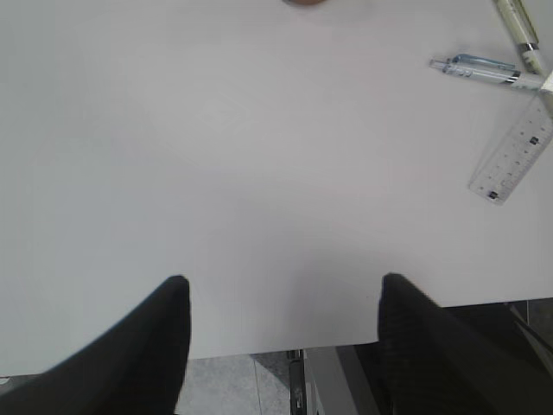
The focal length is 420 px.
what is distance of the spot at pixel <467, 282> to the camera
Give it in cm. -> 35.0
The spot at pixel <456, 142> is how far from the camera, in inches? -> 13.4
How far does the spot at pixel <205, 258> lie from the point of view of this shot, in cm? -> 35.0
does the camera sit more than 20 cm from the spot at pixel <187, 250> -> yes
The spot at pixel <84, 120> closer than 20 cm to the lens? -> no
